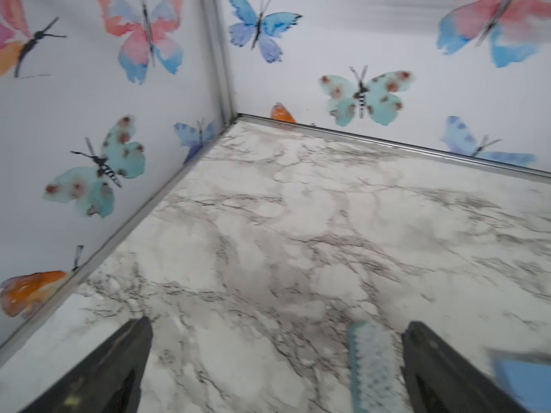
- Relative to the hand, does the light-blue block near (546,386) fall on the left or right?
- Right.
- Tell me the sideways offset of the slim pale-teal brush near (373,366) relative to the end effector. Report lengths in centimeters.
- 8.5cm right.
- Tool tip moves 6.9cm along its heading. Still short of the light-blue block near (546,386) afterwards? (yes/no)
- No.
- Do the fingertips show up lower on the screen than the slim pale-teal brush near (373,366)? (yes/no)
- No.
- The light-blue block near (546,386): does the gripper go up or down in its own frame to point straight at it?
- Down.
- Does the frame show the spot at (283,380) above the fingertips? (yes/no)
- No.
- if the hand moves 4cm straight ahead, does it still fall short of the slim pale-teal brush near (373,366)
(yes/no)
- Yes.
